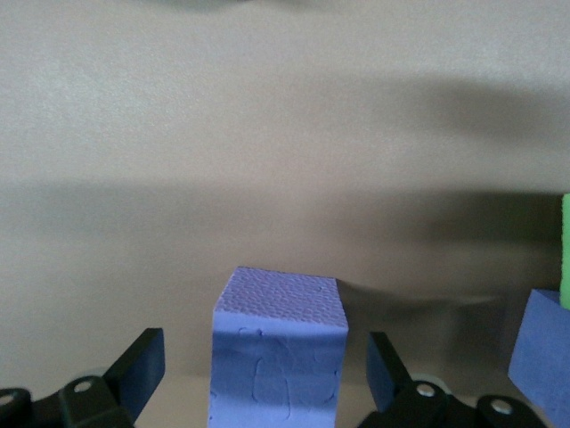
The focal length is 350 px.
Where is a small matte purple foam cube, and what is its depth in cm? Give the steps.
Pixel: (280, 323)
Opposite edges: (213, 347), (343, 352)
Size in pixels = sqrt((343 - 213)^2 + (352 - 347)^2) = 130 px
True size: about 5.6 cm
Depth = focal length * true size / size in pixels = 350 * 5.6 / 130 = 15.1 cm
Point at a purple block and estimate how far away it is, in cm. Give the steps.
Pixel: (539, 370)
Opposite edges: (539, 290), (539, 406)
Size in pixels = 406 - 290 = 116 px
True size: about 6.2 cm
Depth = focal length * true size / size in pixels = 350 * 6.2 / 116 = 18.7 cm
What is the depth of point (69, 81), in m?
0.187
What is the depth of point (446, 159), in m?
0.188
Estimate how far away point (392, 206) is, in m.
0.195
